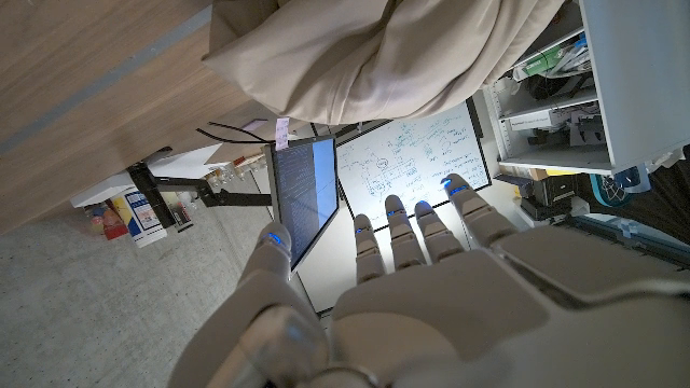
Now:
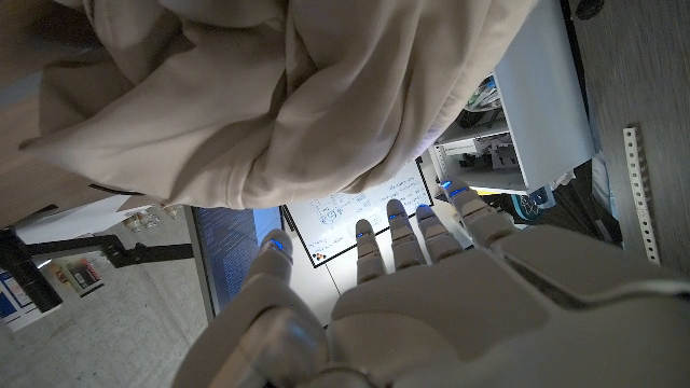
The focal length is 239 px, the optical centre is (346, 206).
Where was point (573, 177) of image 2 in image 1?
[680, 158]
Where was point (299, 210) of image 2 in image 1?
[349, 180]
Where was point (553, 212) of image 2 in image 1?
[644, 198]
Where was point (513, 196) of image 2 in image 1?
[593, 177]
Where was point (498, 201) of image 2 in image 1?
[572, 182]
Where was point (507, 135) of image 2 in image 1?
[594, 104]
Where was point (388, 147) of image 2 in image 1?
[481, 45]
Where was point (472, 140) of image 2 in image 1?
[547, 112]
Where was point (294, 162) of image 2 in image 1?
[397, 63]
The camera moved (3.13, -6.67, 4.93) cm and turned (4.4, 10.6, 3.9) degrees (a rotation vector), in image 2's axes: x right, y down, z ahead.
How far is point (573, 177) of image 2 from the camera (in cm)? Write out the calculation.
Match in image 1: (680, 158)
Lens distortion: small
Without the rotation = (680, 158) rotated by (-4.4, -10.6, -3.9) degrees = (570, 168)
Shift in y = 168 - 177 = -9 px, too small to triangulate
Estimated depth ≈ 151.5 cm
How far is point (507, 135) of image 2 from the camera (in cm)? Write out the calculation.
Match in image 1: (594, 104)
Lens distortion: small, but non-square pixels can throw off triangulation
Estimated depth ≈ 144.5 cm
